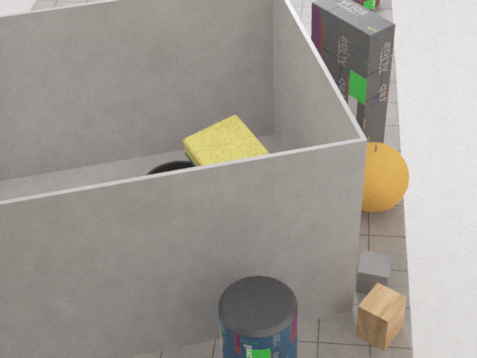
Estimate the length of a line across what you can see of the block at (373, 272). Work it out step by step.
Real size ≈ 3.1 cm
Endpoints: (358, 270), (389, 276)
Size in pixels = √((389 - 358)² + (276 - 270)²) = 32 px
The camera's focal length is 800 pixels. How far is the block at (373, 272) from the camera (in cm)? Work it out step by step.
Depth = focal length × real size / size in pixels = 800 × 3.1 / 32 = 77.5 cm
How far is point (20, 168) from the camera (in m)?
0.970
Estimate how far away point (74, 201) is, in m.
0.635
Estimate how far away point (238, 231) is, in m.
0.698
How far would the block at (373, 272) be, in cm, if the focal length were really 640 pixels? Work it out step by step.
Depth = focal length × real size / size in pixels = 640 × 3.1 / 32 = 62.0 cm
